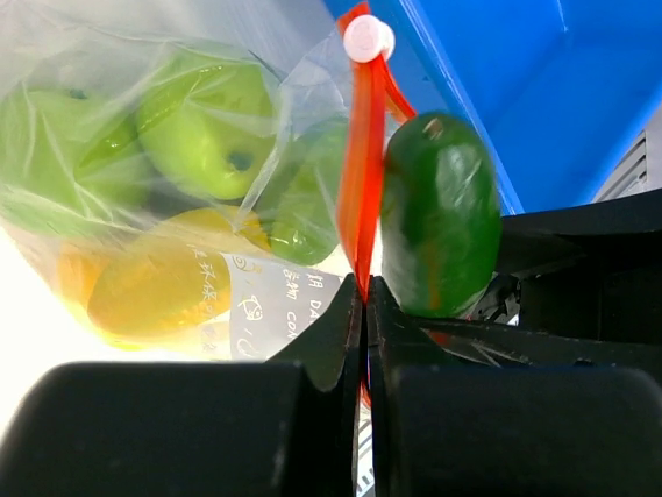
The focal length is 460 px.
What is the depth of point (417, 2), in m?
0.25
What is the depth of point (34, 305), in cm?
28.3
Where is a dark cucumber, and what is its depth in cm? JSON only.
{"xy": [440, 220], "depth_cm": 15.4}
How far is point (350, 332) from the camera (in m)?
0.09
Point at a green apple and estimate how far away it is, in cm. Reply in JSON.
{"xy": [76, 171], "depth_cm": 26.7}
